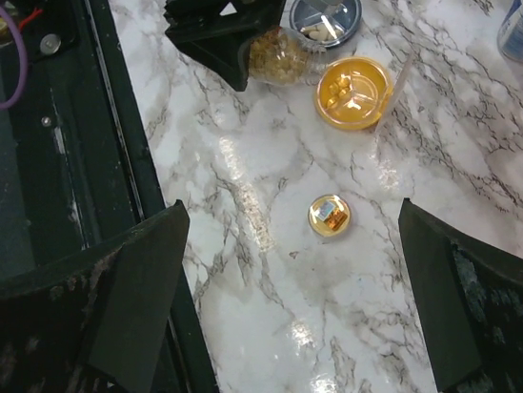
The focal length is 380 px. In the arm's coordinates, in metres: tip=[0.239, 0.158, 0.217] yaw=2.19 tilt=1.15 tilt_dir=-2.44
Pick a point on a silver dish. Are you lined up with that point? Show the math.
Silver dish: at (346, 18)
Spot straight below the gripper: (341, 245)
Gap right in the image ≈ 0.015 m
Gap up in the image ≈ 0.224 m
Image right, in the arm's axes = (cos(yaw), sin(yaw)) = (cos(2.19), sin(2.19)) = (-0.580, 0.814)
Image up, in the arm's axes = (-sin(yaw), cos(yaw)) = (-0.814, -0.580)
Move = gap right · image right + gap up · image up = 0.015 · (-0.580, 0.814) + 0.224 · (-0.814, -0.580) = (-0.191, -0.118) m
New position = tip + move = (0.239, 0.158) + (-0.191, -0.118) = (0.048, 0.040) m
Length of the move = √((-0.191)² + (-0.118)²) = 0.225 m
Lined up (within 0.02 m)? 0.225 ≥ 0.02, so no
